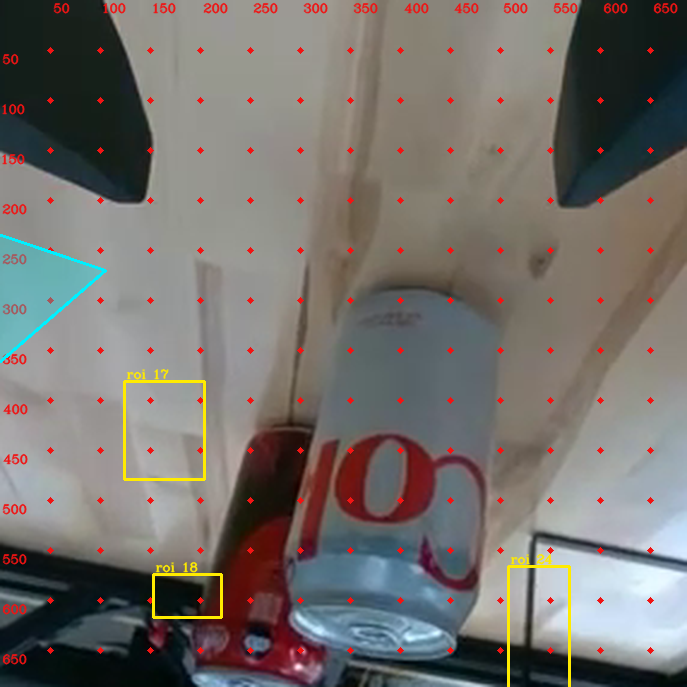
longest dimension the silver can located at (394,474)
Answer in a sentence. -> I make the silver can located at (394,474) about 12.9 centimetres.
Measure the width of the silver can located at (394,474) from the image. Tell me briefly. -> Something like 5.9 centimetres.
